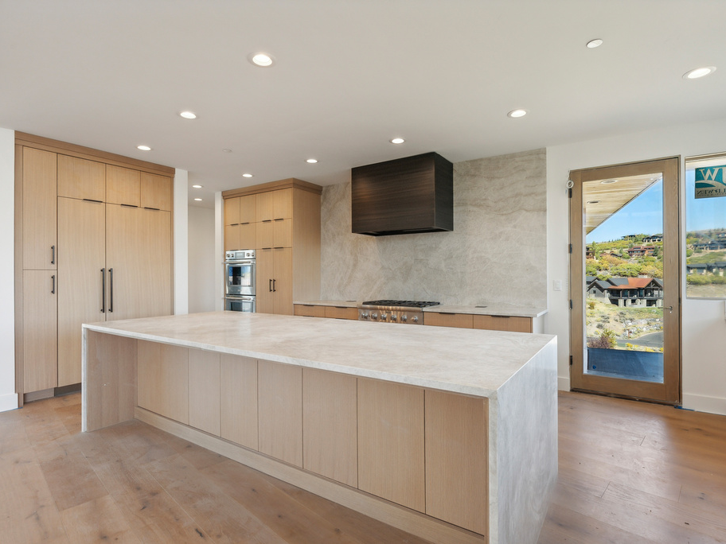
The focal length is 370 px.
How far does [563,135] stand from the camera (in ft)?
11.2

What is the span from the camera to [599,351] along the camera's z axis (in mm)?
3557

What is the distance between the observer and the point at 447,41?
2001mm

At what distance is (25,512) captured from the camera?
179 cm

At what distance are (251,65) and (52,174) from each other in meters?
2.69

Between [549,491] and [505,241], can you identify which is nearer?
[549,491]

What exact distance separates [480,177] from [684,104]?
5.86 ft

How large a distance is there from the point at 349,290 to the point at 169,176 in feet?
8.92

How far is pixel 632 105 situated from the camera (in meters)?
2.76

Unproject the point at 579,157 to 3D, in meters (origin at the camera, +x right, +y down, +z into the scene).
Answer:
(2.14, -1.13, 3.61)

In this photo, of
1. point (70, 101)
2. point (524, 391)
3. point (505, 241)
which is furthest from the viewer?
point (505, 241)

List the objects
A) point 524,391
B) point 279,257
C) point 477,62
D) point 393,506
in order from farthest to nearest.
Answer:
1. point 279,257
2. point 477,62
3. point 393,506
4. point 524,391

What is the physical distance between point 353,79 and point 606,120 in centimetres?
222

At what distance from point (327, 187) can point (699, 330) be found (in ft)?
15.0

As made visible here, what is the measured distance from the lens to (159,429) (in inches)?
107

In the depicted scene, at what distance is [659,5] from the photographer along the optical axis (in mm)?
1714

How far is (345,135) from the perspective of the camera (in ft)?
11.2

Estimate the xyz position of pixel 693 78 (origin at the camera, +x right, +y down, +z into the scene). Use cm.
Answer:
(217, -127, 237)

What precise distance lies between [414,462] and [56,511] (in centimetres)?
174

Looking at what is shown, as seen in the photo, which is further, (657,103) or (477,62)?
(657,103)

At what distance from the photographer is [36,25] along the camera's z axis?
191 cm

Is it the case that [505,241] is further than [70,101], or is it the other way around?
[505,241]

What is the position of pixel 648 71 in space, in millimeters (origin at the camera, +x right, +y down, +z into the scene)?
(1797, -1266, 2282)
